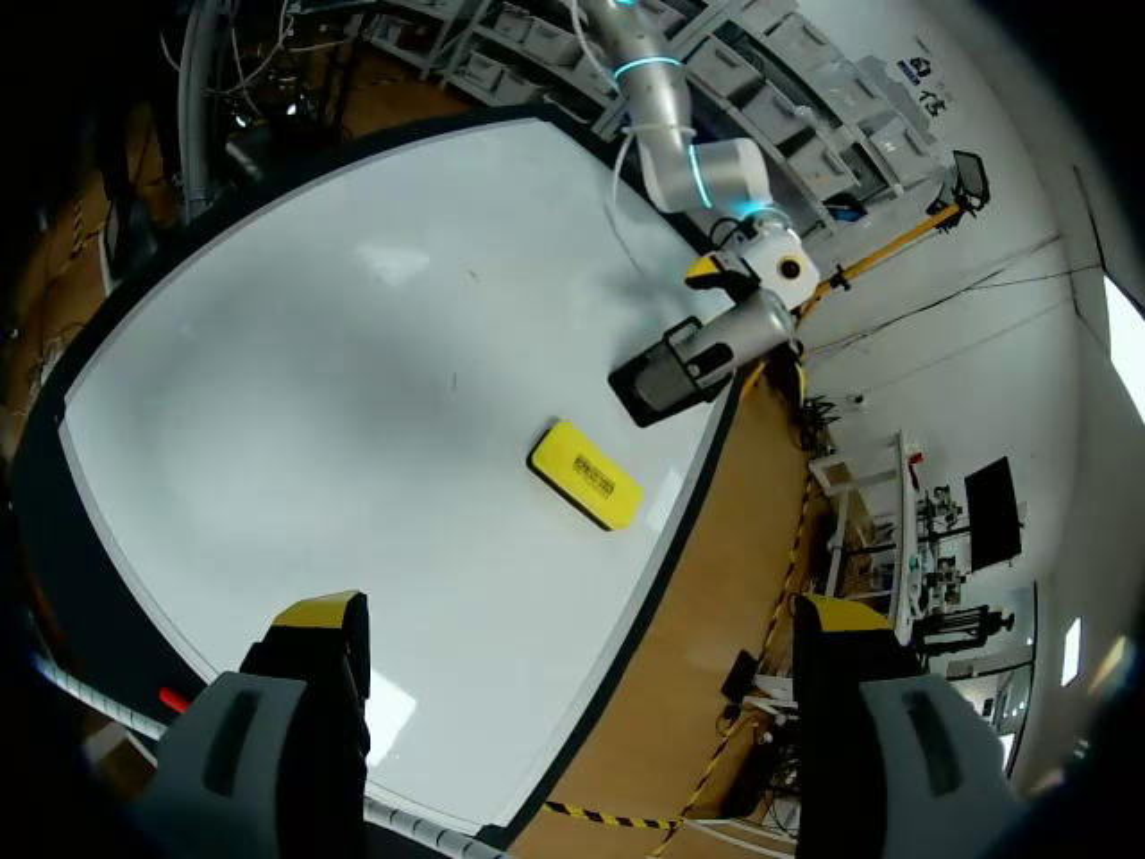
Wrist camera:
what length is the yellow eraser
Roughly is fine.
113 mm.
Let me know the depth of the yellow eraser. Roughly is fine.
328 mm.
